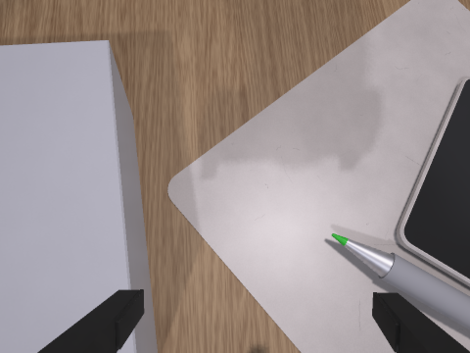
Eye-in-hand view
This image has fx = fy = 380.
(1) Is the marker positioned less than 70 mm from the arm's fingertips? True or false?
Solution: False
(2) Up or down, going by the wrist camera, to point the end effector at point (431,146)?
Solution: Camera frame says up.
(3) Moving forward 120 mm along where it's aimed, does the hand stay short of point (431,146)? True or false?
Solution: True
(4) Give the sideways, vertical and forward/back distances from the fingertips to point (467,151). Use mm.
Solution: Roughly 153 mm right, 45 mm up and 155 mm forward.
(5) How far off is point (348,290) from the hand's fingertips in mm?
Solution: 126 mm, roughly.
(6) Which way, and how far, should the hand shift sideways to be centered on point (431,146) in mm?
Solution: 129 mm right.
